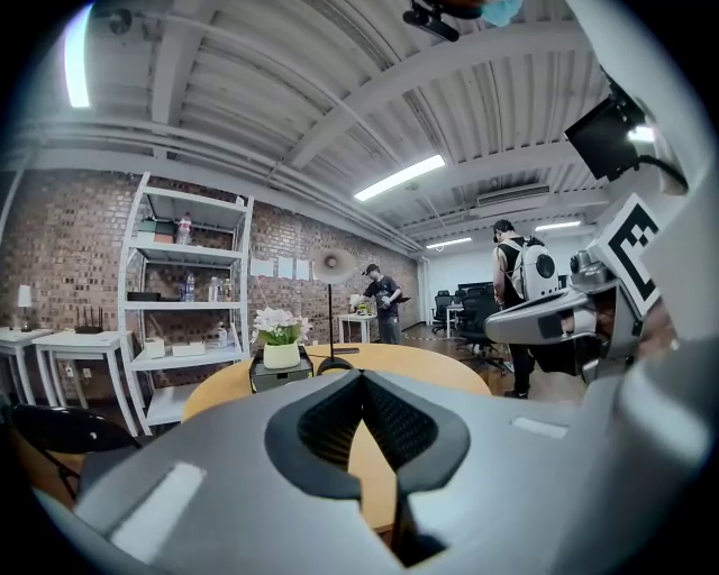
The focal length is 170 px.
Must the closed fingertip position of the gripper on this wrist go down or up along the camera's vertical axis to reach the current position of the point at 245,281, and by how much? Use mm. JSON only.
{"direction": "up", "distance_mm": 105}

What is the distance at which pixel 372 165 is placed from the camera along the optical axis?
216.2cm

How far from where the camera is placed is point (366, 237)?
3.65 metres

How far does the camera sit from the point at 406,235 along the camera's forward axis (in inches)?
169.83

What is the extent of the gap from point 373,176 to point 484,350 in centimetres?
306.3

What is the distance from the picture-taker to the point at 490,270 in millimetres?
4211

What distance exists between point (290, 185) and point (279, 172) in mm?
251

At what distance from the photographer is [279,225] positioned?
83.58 inches

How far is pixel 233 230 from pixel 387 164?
223.2 centimetres

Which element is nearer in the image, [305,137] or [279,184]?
[305,137]

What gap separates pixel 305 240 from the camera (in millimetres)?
2441

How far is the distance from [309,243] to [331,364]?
2194 millimetres

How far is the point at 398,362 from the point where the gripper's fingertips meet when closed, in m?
0.67

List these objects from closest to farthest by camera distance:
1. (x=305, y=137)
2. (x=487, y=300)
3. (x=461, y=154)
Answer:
(x=305, y=137), (x=461, y=154), (x=487, y=300)

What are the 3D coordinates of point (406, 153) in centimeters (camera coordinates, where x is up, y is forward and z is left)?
(183.5, 191.2, -65.4)

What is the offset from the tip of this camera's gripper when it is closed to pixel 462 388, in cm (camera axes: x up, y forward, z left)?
(-24.8, 30.8, -30.4)

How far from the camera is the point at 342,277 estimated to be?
60.5 centimetres

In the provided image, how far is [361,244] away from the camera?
3493mm

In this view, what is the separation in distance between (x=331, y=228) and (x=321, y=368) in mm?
2667

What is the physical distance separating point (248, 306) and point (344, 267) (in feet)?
5.59

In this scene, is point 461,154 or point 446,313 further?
point 446,313

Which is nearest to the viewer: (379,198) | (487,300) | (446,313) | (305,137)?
(305,137)

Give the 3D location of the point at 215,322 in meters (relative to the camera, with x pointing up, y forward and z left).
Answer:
(-0.370, 1.454, 1.498)

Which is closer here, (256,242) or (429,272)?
(256,242)

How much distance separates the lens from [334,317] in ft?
9.07

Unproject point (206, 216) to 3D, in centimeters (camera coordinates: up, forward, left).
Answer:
(67.8, 121.5, 143.5)

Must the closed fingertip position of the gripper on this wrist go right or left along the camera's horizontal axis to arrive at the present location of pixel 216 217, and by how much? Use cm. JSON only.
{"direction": "left", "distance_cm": 136.4}
